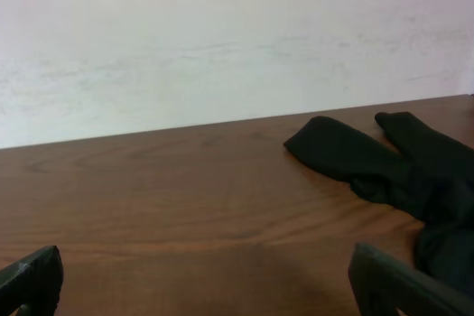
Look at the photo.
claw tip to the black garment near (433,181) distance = 13.4 inches
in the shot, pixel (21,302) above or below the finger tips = below
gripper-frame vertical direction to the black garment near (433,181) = down
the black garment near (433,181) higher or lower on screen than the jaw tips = higher
